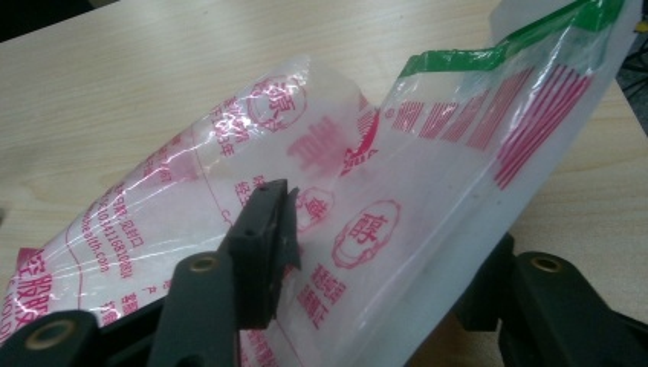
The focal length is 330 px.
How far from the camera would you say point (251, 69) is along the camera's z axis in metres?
0.25

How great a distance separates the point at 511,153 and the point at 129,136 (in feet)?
0.91

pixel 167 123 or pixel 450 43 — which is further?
pixel 167 123

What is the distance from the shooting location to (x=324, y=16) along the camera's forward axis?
0.26 meters

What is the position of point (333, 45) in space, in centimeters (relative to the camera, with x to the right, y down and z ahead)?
(0.8, -9.7, 23.1)

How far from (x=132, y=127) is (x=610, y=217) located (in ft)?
1.00

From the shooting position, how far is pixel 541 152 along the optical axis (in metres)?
0.07

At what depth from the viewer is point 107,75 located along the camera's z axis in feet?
1.20

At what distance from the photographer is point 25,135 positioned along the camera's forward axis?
0.35 m

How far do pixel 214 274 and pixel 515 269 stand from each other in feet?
0.20

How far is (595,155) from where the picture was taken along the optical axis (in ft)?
0.41

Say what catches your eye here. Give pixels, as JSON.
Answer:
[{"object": "bag", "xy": [191, 199]}]

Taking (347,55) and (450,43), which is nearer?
(450,43)

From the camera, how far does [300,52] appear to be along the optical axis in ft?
0.79

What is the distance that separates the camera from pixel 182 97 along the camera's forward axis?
0.27 metres

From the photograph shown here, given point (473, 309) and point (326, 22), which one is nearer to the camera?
point (473, 309)

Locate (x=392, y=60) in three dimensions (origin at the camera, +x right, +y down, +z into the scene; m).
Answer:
(0.041, -0.074, 0.196)
